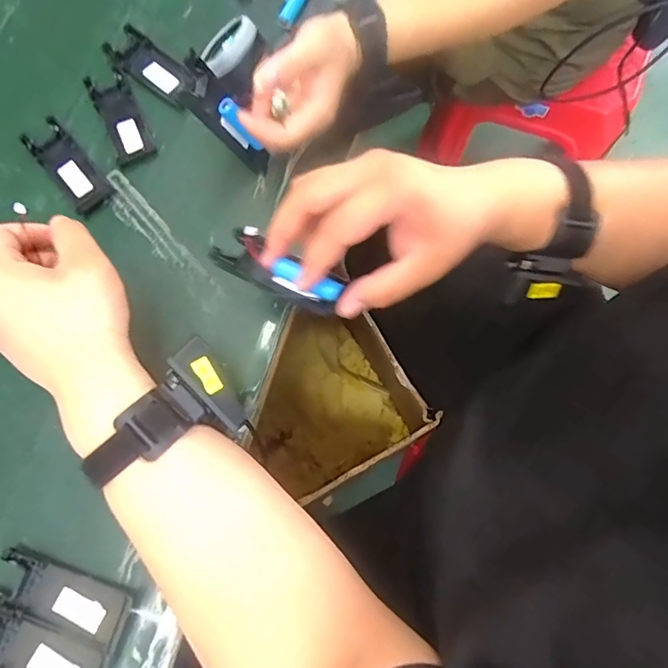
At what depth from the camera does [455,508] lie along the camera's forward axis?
374 millimetres

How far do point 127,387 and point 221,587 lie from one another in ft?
0.439

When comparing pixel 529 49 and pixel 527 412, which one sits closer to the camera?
pixel 527 412

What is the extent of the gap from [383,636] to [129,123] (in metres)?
0.467

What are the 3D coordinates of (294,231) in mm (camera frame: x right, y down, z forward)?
(-26, -69, 317)

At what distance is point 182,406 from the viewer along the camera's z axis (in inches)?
12.61

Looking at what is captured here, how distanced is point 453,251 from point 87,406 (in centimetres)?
25.3

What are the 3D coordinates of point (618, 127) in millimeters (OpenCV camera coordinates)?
(466, -337, 776)

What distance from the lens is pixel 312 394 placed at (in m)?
1.024

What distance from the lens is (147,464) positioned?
28.7 centimetres

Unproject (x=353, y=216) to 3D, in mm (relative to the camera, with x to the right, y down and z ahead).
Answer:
(12, -74, 296)

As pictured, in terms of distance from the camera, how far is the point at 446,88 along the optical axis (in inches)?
28.85

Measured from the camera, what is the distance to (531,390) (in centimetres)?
36.2

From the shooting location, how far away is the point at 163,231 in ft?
1.355

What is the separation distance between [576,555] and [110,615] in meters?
0.307

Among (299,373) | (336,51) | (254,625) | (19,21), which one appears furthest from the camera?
(299,373)

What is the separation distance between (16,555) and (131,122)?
371 millimetres

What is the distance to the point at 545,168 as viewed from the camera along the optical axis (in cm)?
34.4

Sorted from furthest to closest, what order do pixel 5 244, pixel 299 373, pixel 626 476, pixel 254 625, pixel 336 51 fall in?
pixel 299 373 > pixel 336 51 > pixel 5 244 > pixel 254 625 > pixel 626 476

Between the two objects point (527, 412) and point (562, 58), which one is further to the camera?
point (562, 58)

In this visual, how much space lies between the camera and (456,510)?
0.370m

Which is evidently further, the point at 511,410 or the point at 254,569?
the point at 511,410

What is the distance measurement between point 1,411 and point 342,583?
316mm
